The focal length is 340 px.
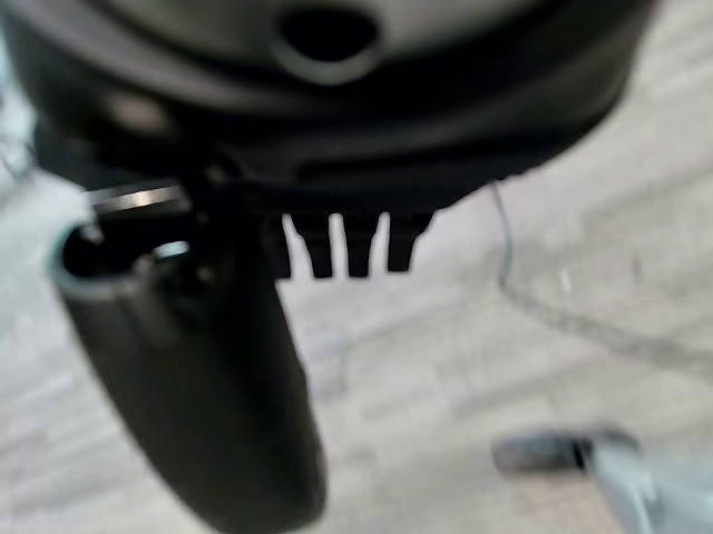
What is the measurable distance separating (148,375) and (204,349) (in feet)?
0.037

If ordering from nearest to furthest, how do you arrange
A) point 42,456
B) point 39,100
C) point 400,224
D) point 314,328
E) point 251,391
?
point 39,100, point 251,391, point 400,224, point 314,328, point 42,456

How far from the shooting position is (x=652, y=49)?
21.27 inches

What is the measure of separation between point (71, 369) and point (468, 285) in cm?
104.1

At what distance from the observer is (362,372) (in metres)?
0.617

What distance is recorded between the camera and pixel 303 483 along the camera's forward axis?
9.1cm

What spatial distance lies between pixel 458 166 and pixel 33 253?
1.389m

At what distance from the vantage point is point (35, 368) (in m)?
0.970

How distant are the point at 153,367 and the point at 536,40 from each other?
8.2cm

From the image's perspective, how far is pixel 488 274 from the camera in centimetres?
58.1

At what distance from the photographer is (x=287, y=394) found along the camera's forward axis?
0.082 m

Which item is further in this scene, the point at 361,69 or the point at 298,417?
the point at 298,417

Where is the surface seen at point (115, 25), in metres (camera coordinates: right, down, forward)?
(-0.030, -0.032, 0.041)

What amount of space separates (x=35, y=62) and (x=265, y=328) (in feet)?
0.181

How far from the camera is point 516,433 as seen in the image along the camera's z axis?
1.801 ft

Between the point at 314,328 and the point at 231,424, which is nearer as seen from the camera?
the point at 231,424

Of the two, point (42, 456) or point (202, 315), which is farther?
point (42, 456)

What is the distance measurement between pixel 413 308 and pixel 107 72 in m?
0.583

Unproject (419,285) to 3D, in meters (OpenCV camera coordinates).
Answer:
(0.121, 0.012, 0.605)

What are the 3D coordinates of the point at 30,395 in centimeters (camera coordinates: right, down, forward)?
(-93.7, 34.1, 96.7)

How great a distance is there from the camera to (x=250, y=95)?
4.8cm

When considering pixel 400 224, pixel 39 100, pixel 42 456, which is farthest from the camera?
pixel 42 456

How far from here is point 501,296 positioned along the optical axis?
1.883ft
